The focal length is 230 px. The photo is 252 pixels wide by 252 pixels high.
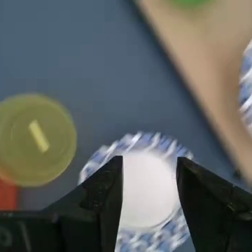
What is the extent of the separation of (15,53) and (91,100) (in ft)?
0.413

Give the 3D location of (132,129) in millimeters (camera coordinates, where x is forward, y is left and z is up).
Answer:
(354, -9, -5)

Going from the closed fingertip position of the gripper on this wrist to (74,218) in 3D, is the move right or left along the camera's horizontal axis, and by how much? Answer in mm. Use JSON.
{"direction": "left", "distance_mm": 21}

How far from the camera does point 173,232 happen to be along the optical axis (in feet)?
1.132

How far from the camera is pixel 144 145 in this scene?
317 millimetres

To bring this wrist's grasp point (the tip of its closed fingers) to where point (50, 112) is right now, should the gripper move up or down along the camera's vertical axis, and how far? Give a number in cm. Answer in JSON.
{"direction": "up", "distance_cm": 3.9}

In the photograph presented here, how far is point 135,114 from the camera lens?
353mm

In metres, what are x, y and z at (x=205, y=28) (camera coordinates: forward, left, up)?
(0.314, -0.111, 0.135)

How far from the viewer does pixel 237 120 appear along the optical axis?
13.09 inches

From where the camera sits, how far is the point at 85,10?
13.08 inches

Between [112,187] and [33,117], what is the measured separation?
287 mm

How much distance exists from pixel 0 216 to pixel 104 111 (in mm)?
313

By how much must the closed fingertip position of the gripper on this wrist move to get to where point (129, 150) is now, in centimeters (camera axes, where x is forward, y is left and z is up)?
(21.2, 0.6, -1.6)

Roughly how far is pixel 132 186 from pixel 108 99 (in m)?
0.137

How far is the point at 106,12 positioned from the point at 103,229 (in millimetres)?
338

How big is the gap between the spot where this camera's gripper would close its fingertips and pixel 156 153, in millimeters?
225

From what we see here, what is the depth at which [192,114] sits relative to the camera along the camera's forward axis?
36.8cm

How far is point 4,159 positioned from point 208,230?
318 millimetres

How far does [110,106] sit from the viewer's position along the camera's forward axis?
347mm

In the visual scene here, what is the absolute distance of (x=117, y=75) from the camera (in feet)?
1.134

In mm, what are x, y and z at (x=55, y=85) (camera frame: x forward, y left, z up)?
(333, 105, 59)

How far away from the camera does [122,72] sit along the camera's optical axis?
0.346 m
